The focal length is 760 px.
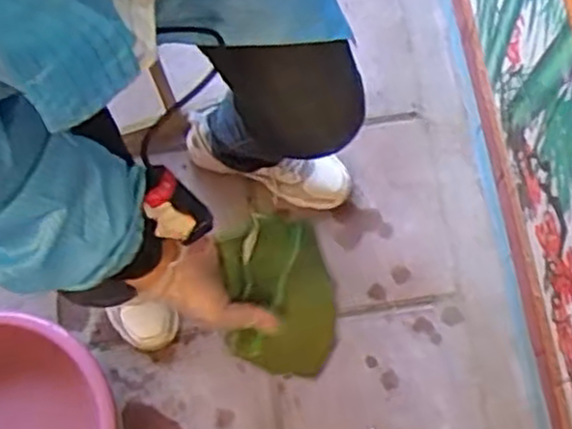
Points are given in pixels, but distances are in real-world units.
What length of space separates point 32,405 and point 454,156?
833mm

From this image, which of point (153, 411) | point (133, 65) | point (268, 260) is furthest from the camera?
point (153, 411)

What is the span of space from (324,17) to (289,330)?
301 mm

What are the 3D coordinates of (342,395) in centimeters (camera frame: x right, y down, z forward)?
(8.1, 26.0, 108.9)

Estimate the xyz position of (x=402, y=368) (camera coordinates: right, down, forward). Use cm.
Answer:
(17.0, 22.5, 110.2)

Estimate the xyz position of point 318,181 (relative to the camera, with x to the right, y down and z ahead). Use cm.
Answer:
(4.9, -5.1, 115.3)

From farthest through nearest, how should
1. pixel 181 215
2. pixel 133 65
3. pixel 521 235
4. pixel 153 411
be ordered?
pixel 153 411 > pixel 521 235 > pixel 181 215 > pixel 133 65

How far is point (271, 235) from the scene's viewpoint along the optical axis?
28.82 inches

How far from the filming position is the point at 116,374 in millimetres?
1125

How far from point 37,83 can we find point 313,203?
974 millimetres

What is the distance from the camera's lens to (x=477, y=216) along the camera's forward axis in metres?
1.186

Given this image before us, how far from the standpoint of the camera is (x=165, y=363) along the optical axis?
1137mm

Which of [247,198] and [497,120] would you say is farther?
[247,198]

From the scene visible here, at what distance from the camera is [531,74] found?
0.838 m

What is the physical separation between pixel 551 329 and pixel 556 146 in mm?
250

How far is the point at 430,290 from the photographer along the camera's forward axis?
115.1 cm

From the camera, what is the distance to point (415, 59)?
4.240ft

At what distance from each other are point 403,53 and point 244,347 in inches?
29.79

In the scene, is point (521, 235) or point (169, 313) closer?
point (521, 235)

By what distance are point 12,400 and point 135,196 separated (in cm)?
85.2

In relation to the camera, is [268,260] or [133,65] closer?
[133,65]

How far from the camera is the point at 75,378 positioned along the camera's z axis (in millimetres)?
1443

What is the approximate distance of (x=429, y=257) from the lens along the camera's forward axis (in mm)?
1168
